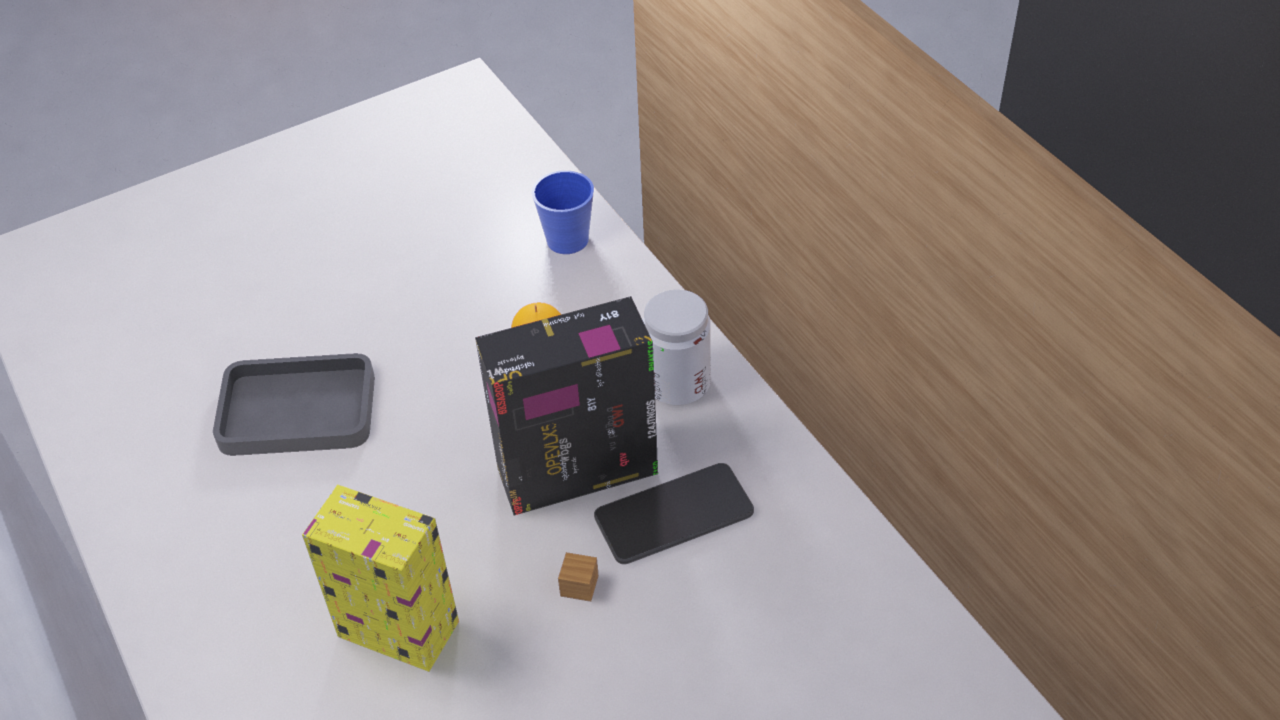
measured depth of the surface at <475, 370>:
1.63 m
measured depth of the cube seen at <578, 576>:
1.40 m
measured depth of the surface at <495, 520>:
1.49 m
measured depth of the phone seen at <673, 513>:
1.47 m
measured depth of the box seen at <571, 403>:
1.39 m
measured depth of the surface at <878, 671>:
1.36 m
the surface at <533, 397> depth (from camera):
1.37 m
